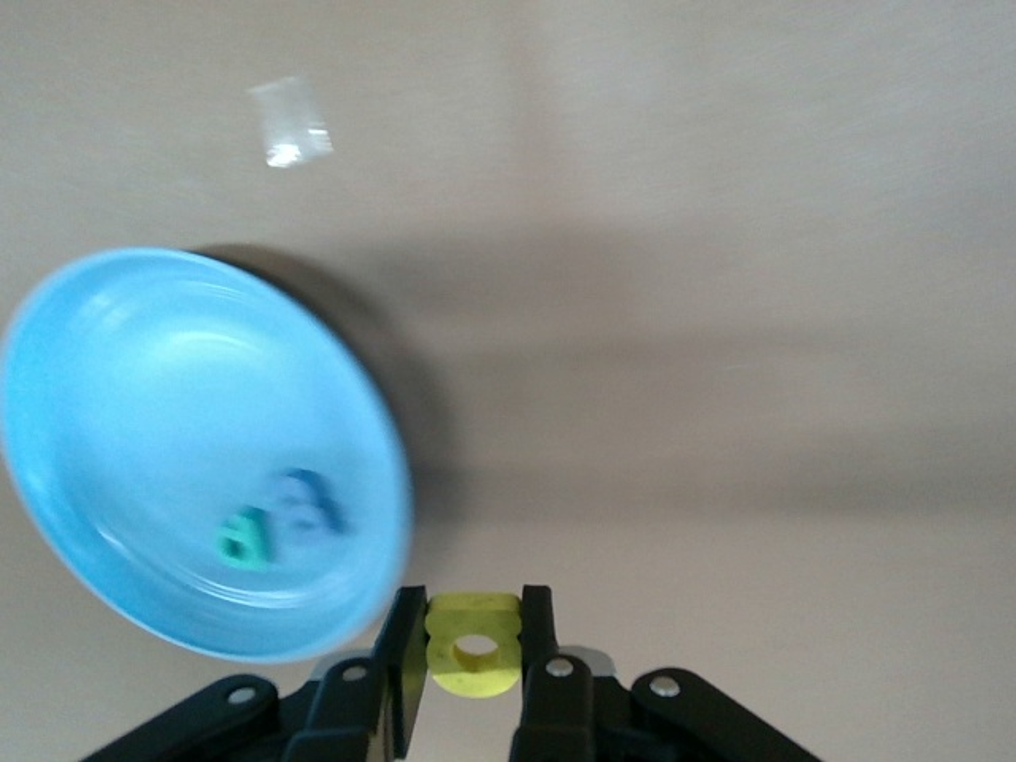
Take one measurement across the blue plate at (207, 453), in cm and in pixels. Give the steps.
Physical span ≈ 19.9 cm
Edges: (39, 287), (370, 618)
Span in pixels = √((370 - 39)² + (618 - 287)²) = 468 px
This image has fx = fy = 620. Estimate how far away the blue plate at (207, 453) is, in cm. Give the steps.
Distance = focal length × physical span / span in pixels = 620 × 19.9 / 468 = 26.4 cm
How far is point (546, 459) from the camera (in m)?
0.257
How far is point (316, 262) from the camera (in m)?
0.250
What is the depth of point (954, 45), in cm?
18.4
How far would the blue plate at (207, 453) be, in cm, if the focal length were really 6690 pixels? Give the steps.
Distance = focal length × physical span / span in pixels = 6690 × 19.9 / 468 = 284.5 cm
